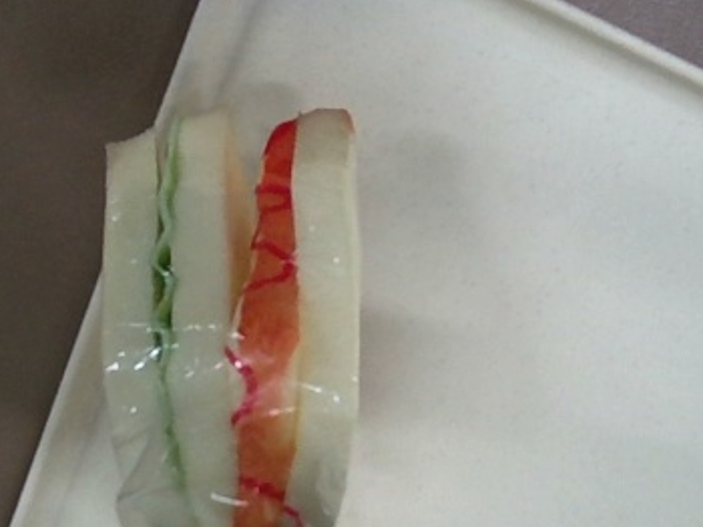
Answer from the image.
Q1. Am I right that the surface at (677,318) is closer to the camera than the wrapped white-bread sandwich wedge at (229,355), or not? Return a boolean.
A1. False

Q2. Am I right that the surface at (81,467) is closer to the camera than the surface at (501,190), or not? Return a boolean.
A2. False

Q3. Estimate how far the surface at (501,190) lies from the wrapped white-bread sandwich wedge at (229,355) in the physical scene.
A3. 98 mm

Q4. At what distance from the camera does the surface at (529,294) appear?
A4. 205 mm

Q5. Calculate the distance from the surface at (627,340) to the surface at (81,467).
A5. 161 mm

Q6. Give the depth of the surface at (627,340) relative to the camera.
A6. 208 mm

